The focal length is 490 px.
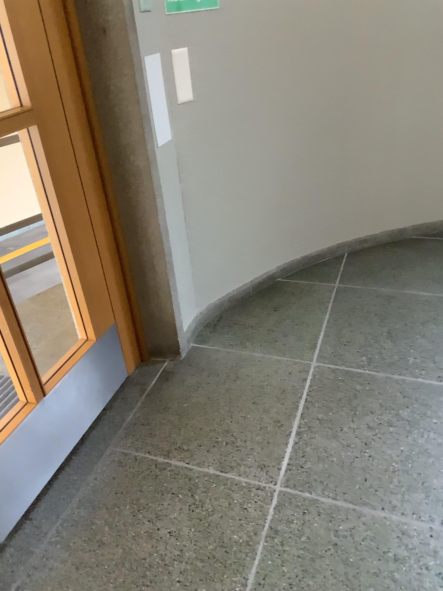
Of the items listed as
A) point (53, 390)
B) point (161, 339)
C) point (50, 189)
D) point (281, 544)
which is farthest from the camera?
point (161, 339)

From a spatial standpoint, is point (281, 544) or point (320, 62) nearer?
point (281, 544)

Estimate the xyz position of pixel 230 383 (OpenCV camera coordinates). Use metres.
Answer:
(0.05, 0.42, 2.19)

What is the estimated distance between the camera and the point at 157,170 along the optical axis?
197 centimetres

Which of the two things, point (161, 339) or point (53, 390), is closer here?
point (53, 390)

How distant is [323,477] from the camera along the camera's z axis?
1702 mm

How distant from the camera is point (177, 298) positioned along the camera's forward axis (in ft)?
7.52

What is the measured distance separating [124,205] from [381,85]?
1697mm

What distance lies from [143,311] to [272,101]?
1.23 m

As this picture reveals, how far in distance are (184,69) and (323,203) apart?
4.06 ft

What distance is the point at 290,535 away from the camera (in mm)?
1538

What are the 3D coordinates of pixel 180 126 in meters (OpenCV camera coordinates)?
(-0.18, -0.71, 2.14)

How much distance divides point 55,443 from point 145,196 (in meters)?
1.01

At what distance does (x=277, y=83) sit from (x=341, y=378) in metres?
1.47

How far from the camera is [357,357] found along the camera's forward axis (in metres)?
2.26

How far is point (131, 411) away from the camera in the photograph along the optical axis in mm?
2080

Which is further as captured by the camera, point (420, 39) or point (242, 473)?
point (420, 39)

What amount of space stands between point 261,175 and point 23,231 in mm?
1371

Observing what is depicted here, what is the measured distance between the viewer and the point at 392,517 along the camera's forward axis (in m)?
1.56

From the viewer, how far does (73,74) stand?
1701mm

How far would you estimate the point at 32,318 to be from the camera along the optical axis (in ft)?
8.75

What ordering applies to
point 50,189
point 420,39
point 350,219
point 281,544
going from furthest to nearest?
point 350,219 → point 420,39 → point 50,189 → point 281,544

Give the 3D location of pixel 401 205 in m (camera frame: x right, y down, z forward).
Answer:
(1.18, -0.54, 3.18)
